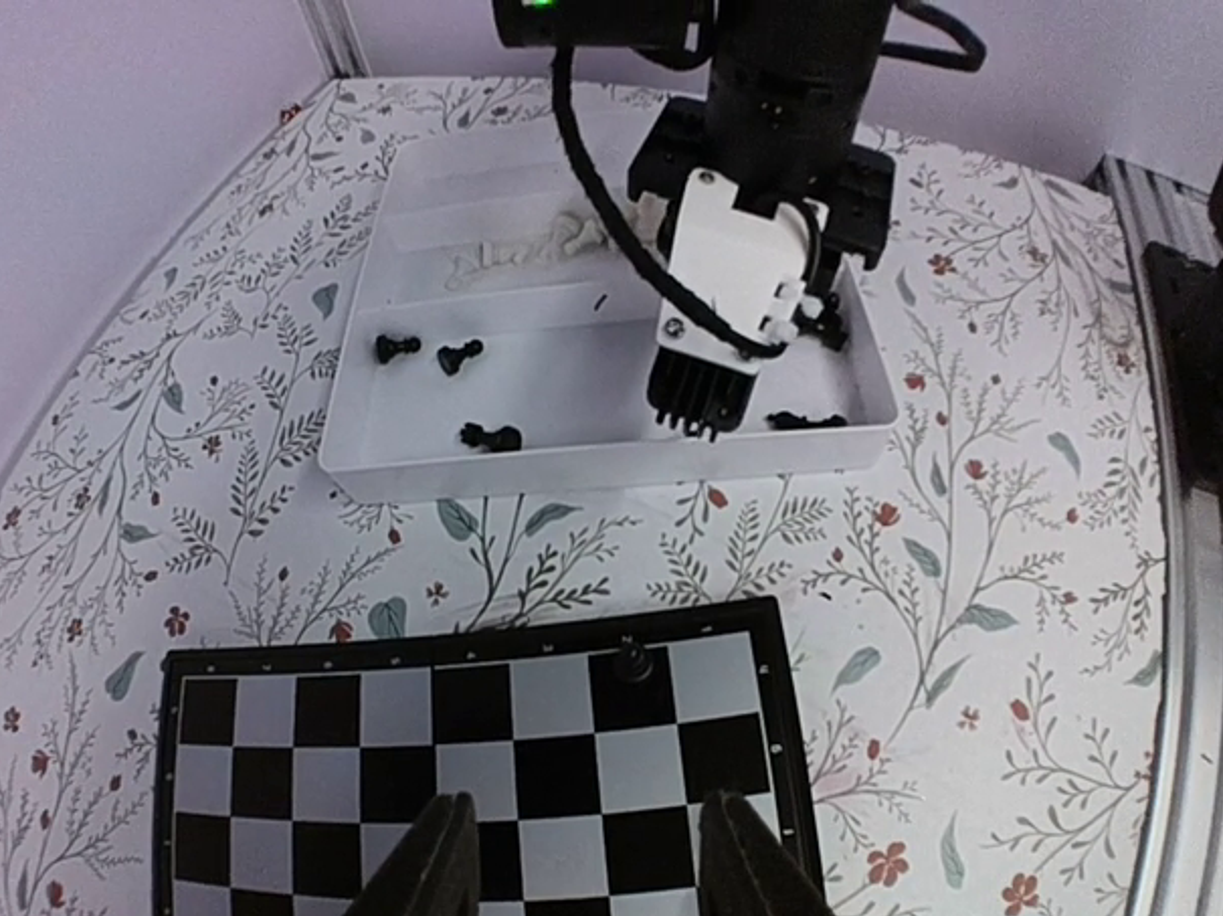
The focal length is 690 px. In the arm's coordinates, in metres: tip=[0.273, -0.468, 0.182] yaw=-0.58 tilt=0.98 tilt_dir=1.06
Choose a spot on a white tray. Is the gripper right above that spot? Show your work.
White tray: pixel (562, 324)
Going straight down, the gripper lands at: (633, 834)
Gap right in the image ≈ -0.031 m
Gap up in the image ≈ 0.252 m
Image right, in the arm's axes = (cos(yaw), sin(yaw)) = (cos(-0.58), sin(-0.58)) = (0.836, -0.548)
Image up, in the arm's axes = (-sin(yaw), cos(yaw)) = (0.548, 0.836)
Move = gap right × image right + gap up × image up = -0.031 × (0.836, -0.548) + 0.252 × (0.548, 0.836) = (0.112, 0.228) m
Goal = tip + move = (0.273, -0.468) + (0.112, 0.228) = (0.385, -0.240) m
Length of the move = √(0.112² + 0.228²) = 0.254 m
Lined up (within 0.02 m)? 0.254 ≥ 0.02, so no
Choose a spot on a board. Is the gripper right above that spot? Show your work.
Board: pixel (306, 757)
Going straight down, the gripper lands at: (633, 834)
Gap right in the image ≈ -0.135 m
Gap up in the image ≈ 0.024 m
Image right, in the arm's axes = (cos(yaw), sin(yaw)) = (cos(-0.58), sin(-0.58)) = (0.836, -0.548)
Image up, in the arm's axes = (-sin(yaw), cos(yaw)) = (0.548, 0.836)
Move = gap right × image right + gap up × image up = -0.135 × (0.836, -0.548) + 0.024 × (0.548, 0.836) = (-0.100, 0.094) m
Goal = tip + move = (0.273, -0.468) + (-0.100, 0.094) = (0.173, -0.374) m
Length of the move = √((-0.100)² + 0.094²) = 0.137 m
Lined up (within 0.02 m)? 0.137 ≥ 0.02, so no
